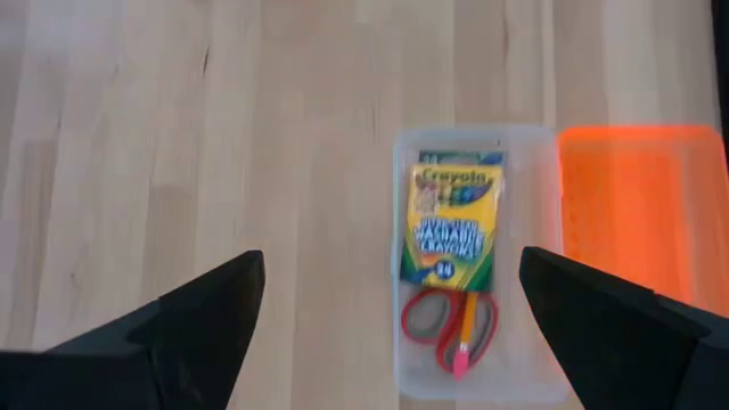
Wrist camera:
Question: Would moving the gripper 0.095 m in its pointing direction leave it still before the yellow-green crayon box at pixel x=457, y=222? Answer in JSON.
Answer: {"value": true}

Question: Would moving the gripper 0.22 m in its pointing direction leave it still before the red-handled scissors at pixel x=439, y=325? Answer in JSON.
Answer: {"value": false}

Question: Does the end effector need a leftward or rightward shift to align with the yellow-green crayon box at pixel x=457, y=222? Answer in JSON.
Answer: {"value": "right"}

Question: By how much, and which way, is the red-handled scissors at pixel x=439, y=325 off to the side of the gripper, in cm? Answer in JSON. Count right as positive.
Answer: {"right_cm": 5.5}

